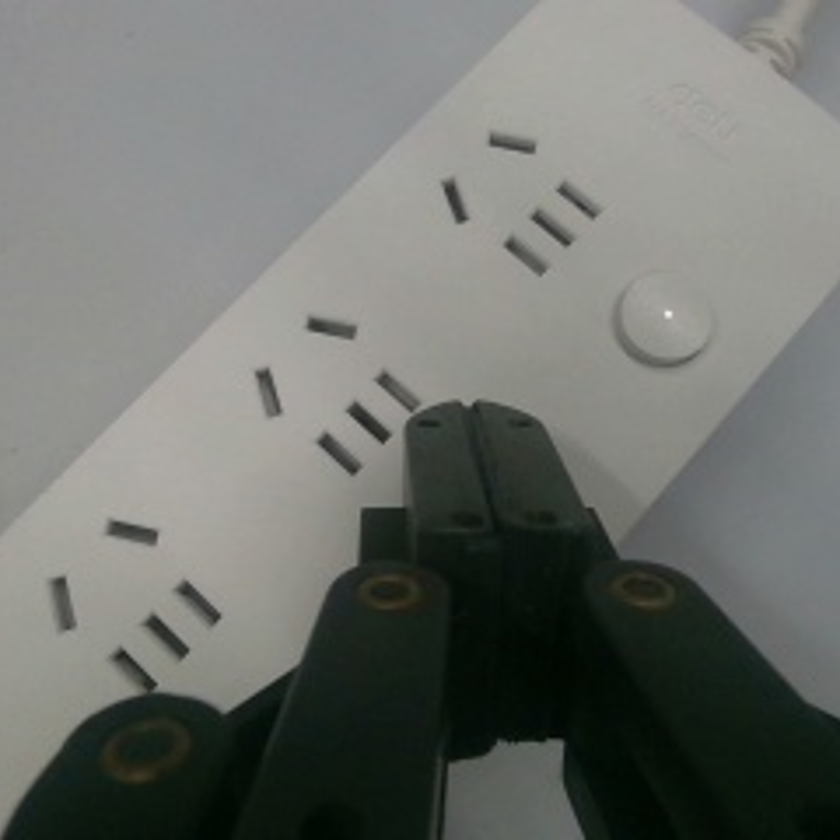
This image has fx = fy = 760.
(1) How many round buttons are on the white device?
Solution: There is one round button.
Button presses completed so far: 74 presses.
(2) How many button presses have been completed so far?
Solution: So far, 74 presses have been completed.
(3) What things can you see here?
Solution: A power strip, its cord and a dark gripper.
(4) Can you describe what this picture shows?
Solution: A dark robotic gripper with its jaws closed is held over a white power strip lying on a pale grey surface.
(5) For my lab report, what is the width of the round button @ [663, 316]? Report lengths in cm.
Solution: roughly 1.3 cm
